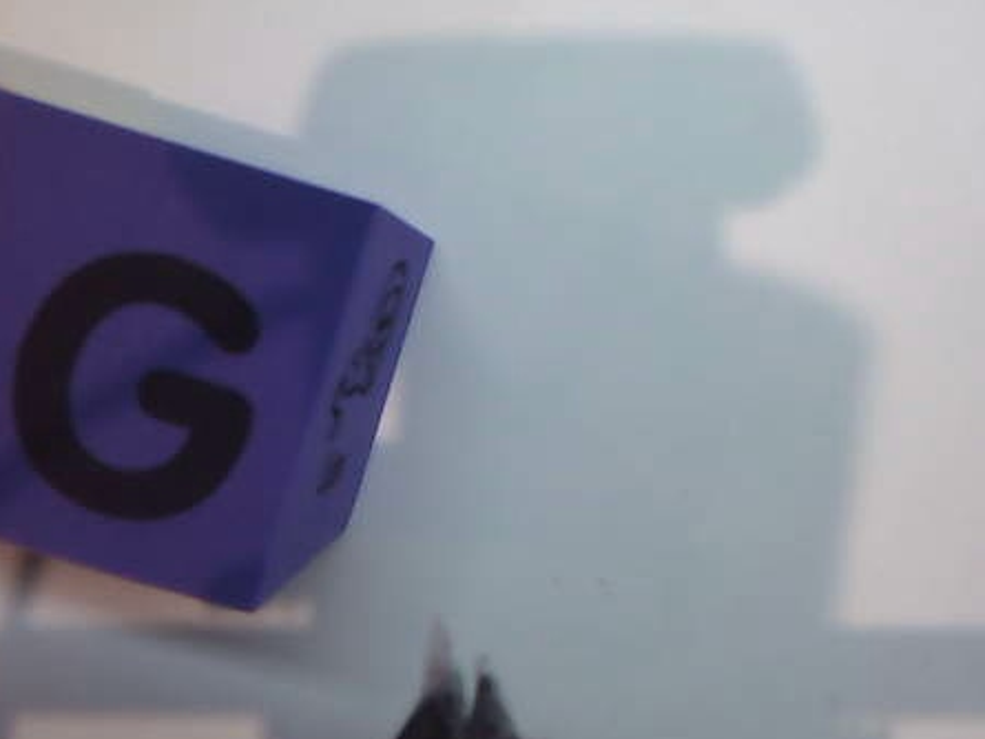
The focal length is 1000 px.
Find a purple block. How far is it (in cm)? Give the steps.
Location: (151, 344)
Edges: (84, 560), (207, 155)
Size in pixels = sqrt((207 - 84)**2 + (560 - 155)**2) = 423 px
Physical size ~ 5.1 cm
Distance = focal length * physical size / size in pixels = 1000 * 5.1 / 423 = 12.1 cm
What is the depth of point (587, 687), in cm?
17.1
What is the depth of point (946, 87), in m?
0.173
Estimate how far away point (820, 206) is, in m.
0.172
